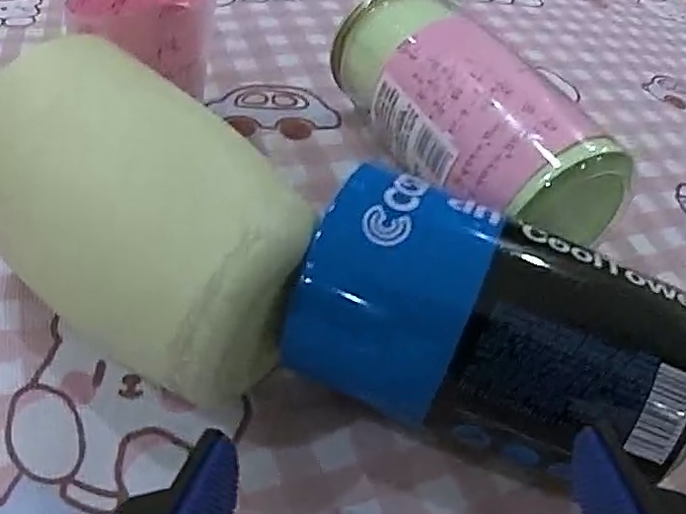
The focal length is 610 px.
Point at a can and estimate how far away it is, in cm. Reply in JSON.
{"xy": [466, 321], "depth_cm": 14.1}
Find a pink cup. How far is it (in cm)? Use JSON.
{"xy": [159, 14], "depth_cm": 19.8}
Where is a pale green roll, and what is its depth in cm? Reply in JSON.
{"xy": [142, 219], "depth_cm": 13.2}
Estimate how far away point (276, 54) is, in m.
0.313
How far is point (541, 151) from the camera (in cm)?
18.9
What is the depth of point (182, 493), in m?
0.091
